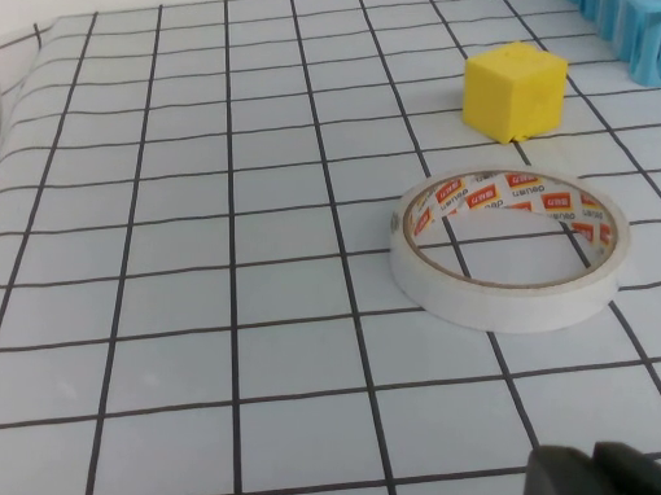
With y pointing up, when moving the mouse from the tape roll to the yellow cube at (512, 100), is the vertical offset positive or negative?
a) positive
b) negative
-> a
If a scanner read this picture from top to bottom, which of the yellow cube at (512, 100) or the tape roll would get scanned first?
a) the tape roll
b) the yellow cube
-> b
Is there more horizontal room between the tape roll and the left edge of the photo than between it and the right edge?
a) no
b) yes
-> b
